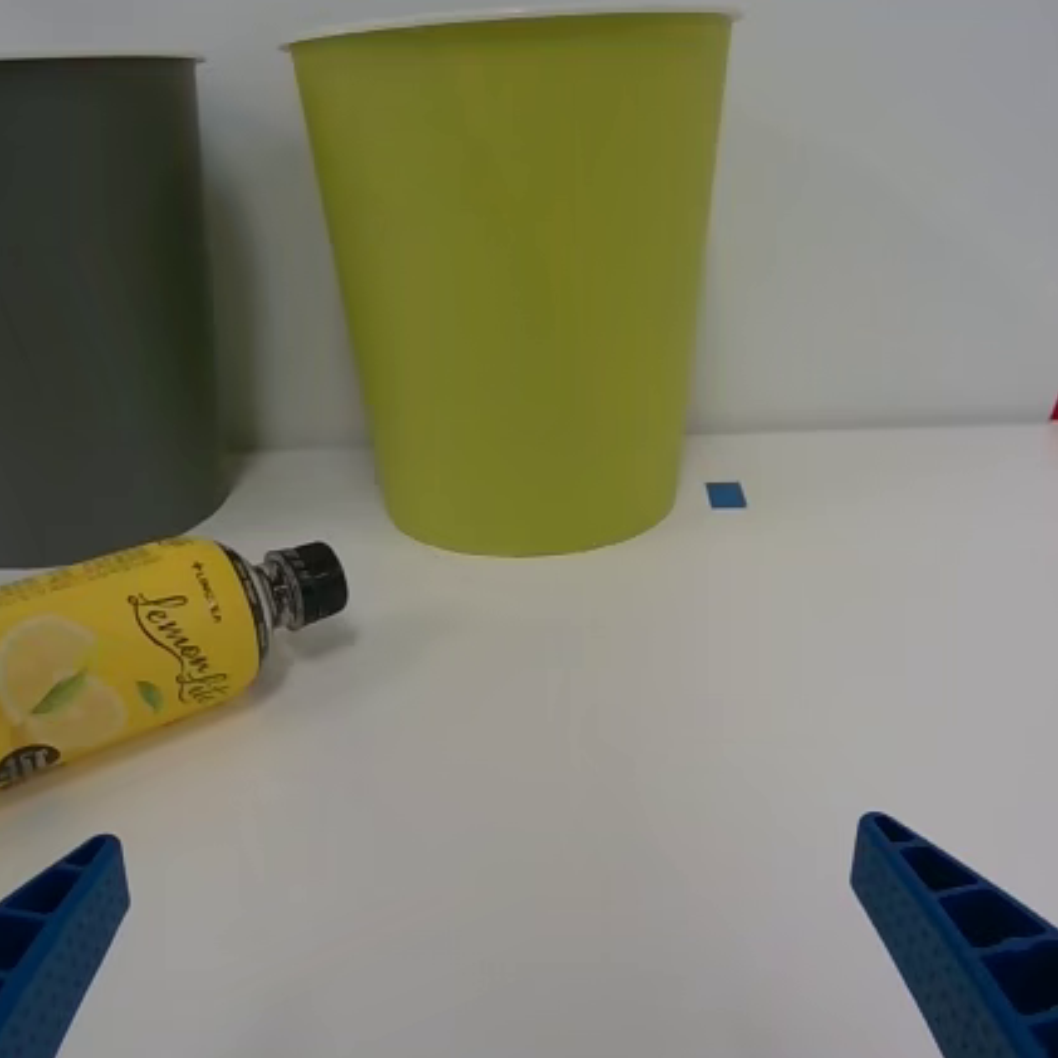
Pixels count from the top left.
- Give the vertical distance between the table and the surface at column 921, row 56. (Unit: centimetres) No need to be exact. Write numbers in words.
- Twenty-one centimetres
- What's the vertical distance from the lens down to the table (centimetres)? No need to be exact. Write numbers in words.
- Twenty centimetres
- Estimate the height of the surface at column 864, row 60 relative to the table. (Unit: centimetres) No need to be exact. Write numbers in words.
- Twenty-one centimetres
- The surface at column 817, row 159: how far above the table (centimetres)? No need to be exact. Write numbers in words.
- Sixteen centimetres
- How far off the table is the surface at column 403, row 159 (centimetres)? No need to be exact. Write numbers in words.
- Eighteen centimetres
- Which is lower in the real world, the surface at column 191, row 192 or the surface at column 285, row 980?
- The surface at column 285, row 980
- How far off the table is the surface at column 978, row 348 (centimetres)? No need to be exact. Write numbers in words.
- Five centimetres
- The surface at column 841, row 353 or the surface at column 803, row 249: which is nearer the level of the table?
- The surface at column 841, row 353
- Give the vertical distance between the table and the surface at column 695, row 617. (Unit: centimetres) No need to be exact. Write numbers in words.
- Zero centimetres
